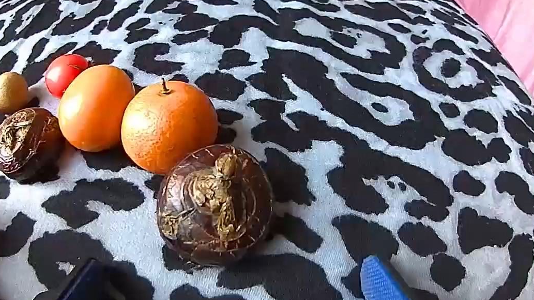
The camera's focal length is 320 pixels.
(1) Between saying the small tan fruit at pixel <8, 96> is on the photo's right and saying it is on the photo's left, which is accurate, the second or the first?
Solution: the second
(2) To shift a digital zoom from framing the orange at pixel <169, 122> to framing the small tan fruit at pixel <8, 96>, which horizontal direction must the view pan in the image, right or left?
Solution: left
(3) If the robot turns its camera a little to the left, does the orange at pixel <169, 122> move toward the middle of the view?
Solution: yes
